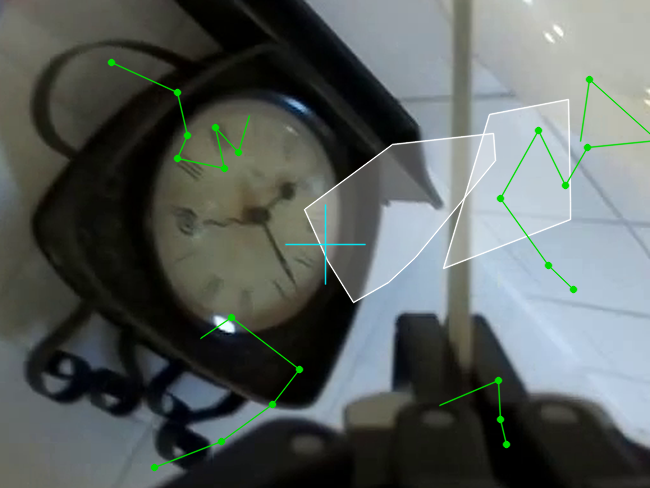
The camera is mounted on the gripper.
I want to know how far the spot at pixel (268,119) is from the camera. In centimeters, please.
50.6cm.

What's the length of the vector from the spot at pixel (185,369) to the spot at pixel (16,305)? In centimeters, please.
9.2cm.

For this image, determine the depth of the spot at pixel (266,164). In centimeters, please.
50.7cm.

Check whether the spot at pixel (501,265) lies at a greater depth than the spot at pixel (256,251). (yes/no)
Yes.

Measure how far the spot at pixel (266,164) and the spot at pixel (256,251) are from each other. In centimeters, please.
4.7cm.

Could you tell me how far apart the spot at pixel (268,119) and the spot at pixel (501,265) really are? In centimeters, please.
24.7cm.

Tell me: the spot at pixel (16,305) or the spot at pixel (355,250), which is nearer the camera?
The spot at pixel (16,305).

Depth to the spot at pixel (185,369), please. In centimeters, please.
48.9cm.

